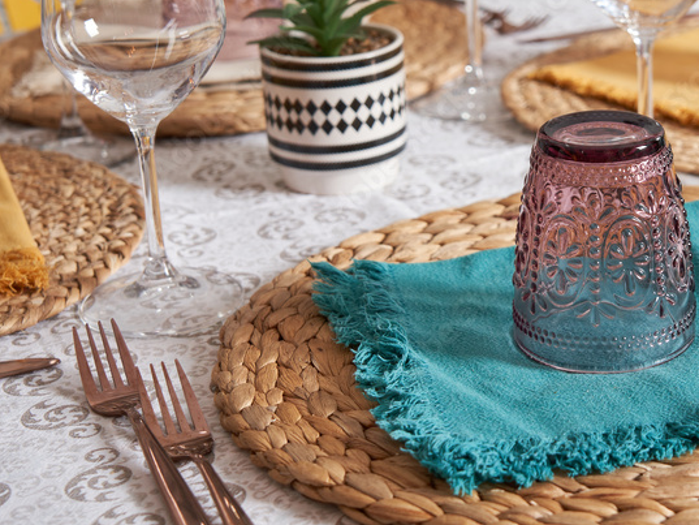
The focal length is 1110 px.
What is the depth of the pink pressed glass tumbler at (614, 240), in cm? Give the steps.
Endpoints: (602, 110), (602, 372)
Physical span ≈ 13.2 cm
Span in the image = 372 − 110 = 262 px
Distance = focal length × physical span ÷ span in the image = 1110 × 13.2 ÷ 262 = 55.9 cm
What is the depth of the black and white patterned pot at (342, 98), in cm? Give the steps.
Endpoints: (364, 24), (364, 191)
Physical span ≈ 12.6 cm
Span in the image = 191 − 24 = 167 px
Distance = focal length × physical span ÷ span in the image = 1110 × 12.6 ÷ 167 = 83.7 cm
